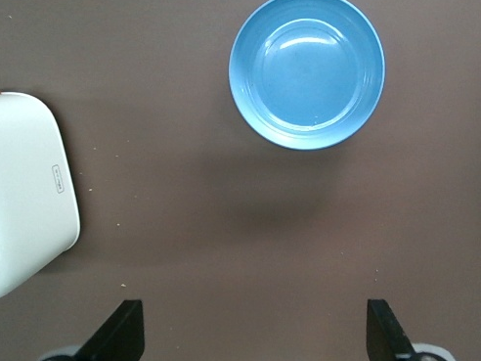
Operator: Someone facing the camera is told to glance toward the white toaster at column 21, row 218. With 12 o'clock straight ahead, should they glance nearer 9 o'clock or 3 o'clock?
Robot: 3 o'clock
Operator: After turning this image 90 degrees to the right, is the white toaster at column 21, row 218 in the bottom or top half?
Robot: top
